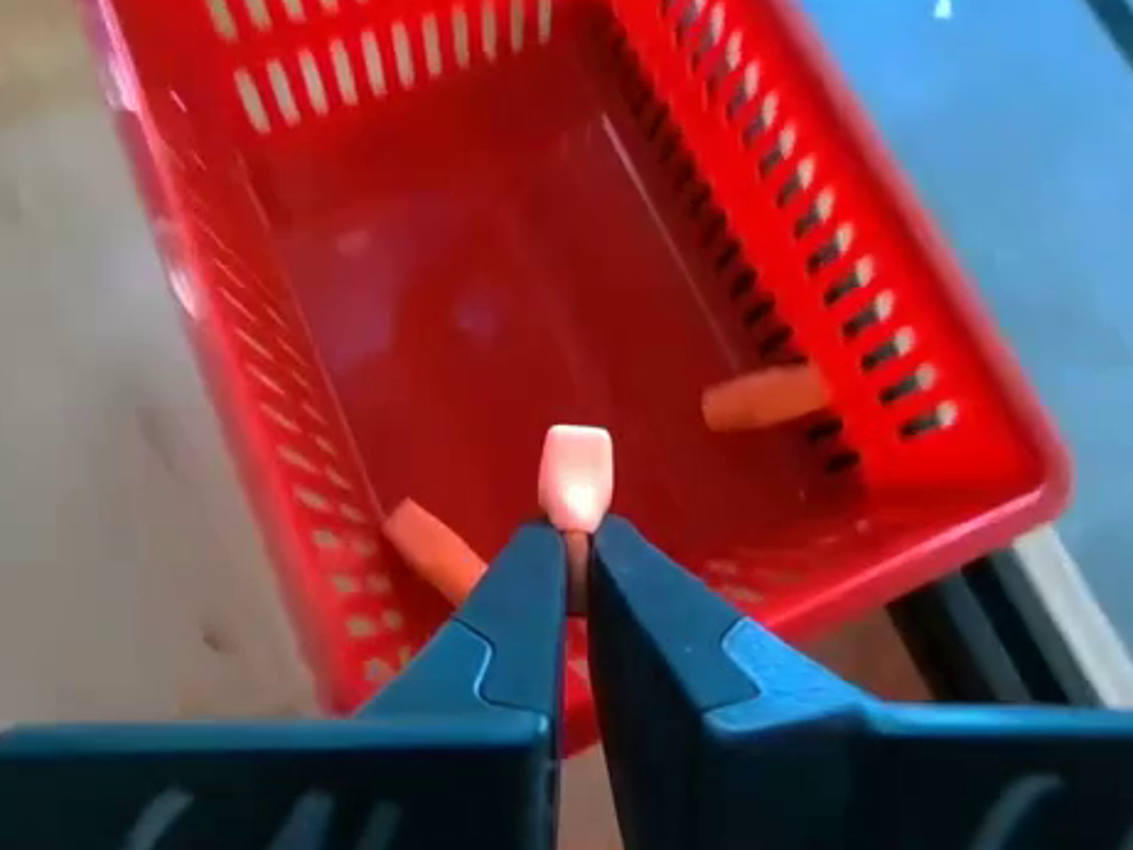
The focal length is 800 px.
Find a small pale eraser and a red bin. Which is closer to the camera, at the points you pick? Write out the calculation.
Small pale eraser: at (578, 472), depth: about 10.6 cm
Red bin: at (293, 121), depth: about 18.3 cm
Compare the depths: 10.6 < 18.3
Answer: small pale eraser
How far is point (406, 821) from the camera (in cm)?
3.6
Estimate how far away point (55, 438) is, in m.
0.168
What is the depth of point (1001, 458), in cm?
12.7
